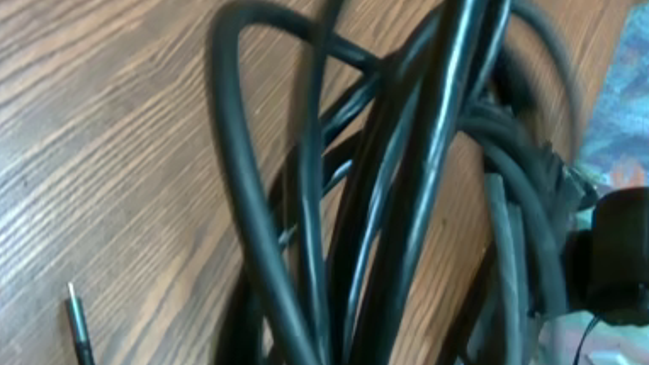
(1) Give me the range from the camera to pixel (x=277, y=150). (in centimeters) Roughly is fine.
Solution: 38
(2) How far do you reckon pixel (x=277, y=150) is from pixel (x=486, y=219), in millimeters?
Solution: 211
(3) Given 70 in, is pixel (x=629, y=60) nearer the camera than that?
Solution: Yes
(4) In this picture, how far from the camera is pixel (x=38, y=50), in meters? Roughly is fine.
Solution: 0.30
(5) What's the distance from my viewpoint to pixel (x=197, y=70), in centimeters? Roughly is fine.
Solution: 35
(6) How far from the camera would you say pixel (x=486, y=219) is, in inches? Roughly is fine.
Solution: 19
